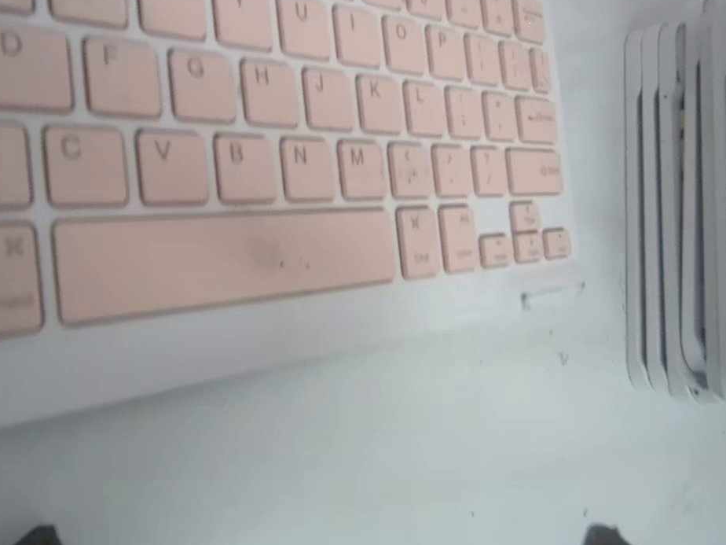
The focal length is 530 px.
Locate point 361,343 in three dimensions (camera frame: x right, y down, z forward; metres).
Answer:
(-0.001, 0.017, 0.140)

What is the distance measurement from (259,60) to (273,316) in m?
0.058

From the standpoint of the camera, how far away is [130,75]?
0.107m

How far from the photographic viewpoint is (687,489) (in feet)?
0.800

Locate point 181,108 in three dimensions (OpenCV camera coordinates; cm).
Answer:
(-4.0, -3.4, 11.3)

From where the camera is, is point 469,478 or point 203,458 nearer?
point 203,458

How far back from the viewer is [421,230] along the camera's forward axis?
0.155 metres

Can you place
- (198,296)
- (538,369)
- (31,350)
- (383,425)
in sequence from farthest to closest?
(538,369), (383,425), (198,296), (31,350)

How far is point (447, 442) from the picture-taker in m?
0.157

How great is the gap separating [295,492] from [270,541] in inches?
0.44

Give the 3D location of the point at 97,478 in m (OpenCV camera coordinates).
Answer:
(-0.052, 0.037, 0.099)

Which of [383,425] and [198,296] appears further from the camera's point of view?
[383,425]

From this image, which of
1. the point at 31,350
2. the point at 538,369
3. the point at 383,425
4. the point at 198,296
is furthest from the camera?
the point at 538,369

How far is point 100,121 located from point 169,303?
0.038 meters

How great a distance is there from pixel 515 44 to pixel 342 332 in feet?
0.384

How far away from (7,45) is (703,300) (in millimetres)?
235

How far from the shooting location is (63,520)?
95mm

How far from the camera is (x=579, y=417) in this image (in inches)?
7.81

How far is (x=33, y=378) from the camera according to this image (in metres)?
0.093

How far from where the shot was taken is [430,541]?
0.151 m

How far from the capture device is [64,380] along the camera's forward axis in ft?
0.316

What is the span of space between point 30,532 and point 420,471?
97 mm

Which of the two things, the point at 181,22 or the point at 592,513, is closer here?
the point at 181,22
